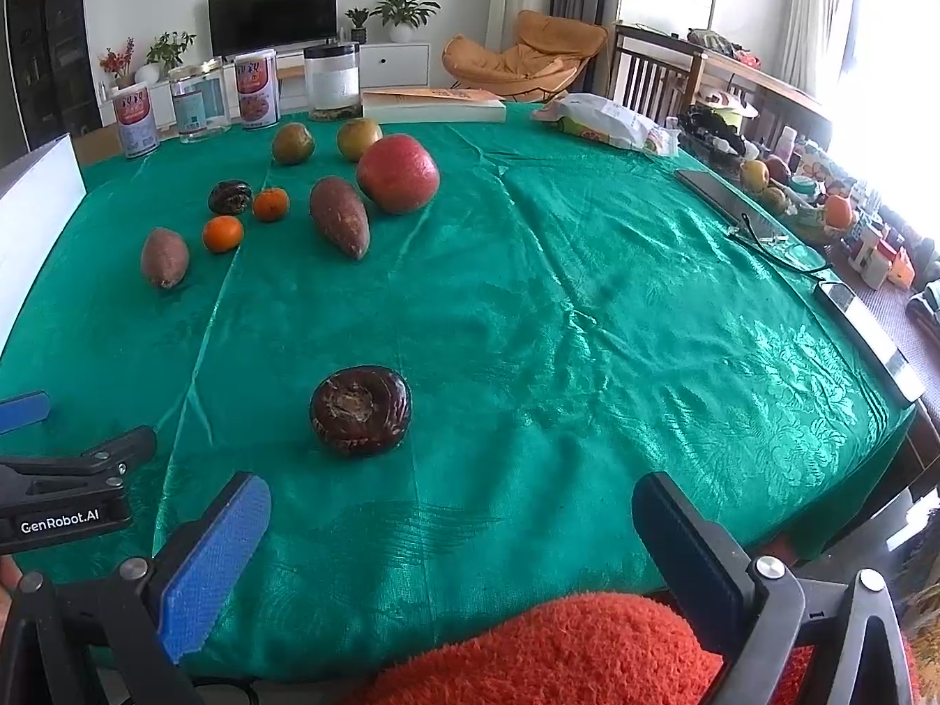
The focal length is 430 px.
Query: Rotate the picture so its left edge becomes the top. Is the orange fleece now above or below the dark fruit near column 360, row 410?
a. below
b. above
Result: a
Query: From the camera's view, which side of the dark fruit near column 360, row 410 faces away from the orange fleece, right or left, so a sideways reach there won't hit the orange fleece?
a. left
b. right
Result: a
Query: Which has less clearance from the photo's top edge, the dark fruit near column 360, row 410 or the orange fleece?
a. the orange fleece
b. the dark fruit
Result: b
Query: Pulling a blind down over this picture from the top, which disappears first: the orange fleece or the dark fruit near column 360, row 410?
a. the orange fleece
b. the dark fruit
Result: b
